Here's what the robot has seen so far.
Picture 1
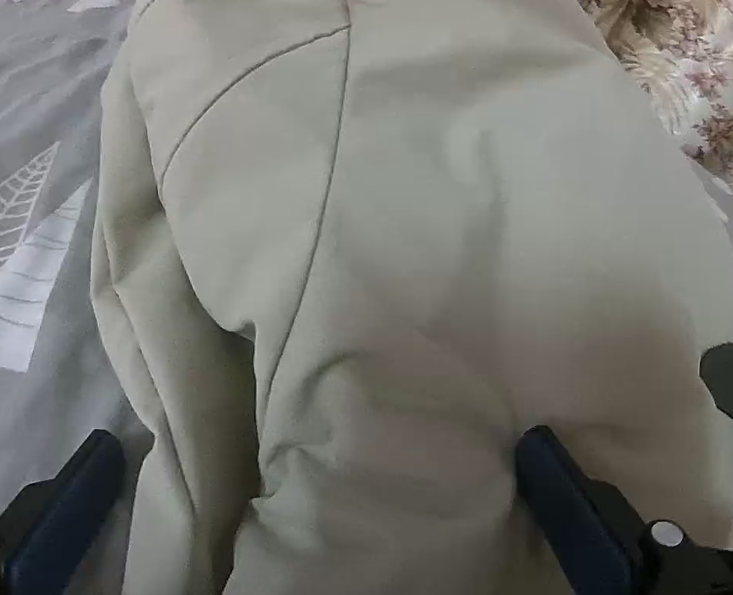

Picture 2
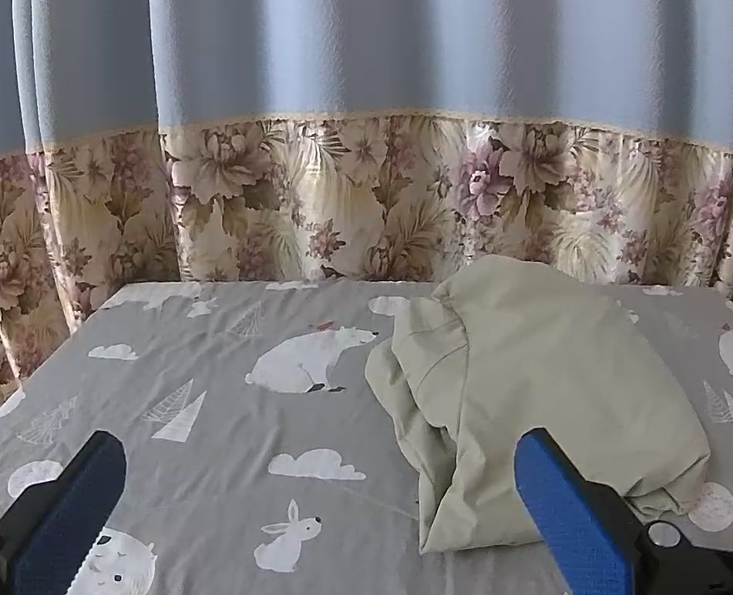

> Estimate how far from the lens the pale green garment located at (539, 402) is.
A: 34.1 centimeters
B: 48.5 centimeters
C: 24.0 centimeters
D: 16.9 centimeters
A
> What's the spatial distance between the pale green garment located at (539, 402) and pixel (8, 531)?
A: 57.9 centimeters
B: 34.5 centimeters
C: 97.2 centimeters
B
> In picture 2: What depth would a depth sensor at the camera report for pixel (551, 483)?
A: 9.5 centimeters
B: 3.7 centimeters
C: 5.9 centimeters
A
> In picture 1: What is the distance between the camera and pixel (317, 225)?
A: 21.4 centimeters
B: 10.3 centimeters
B
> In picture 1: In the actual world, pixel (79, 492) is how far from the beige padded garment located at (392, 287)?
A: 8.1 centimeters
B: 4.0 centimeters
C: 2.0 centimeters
A
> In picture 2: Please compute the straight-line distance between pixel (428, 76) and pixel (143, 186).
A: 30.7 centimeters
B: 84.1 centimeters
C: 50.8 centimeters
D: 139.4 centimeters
C
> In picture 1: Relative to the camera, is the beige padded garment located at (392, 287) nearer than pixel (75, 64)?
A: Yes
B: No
A
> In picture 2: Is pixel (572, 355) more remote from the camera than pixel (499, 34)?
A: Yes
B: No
B
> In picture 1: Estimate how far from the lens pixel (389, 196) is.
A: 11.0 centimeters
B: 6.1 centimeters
A
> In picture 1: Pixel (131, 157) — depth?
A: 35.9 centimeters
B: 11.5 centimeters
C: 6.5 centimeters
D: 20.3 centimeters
B
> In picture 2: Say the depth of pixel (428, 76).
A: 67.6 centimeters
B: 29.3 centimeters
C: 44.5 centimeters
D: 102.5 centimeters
A
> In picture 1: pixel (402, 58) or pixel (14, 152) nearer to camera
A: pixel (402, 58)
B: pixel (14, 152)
A
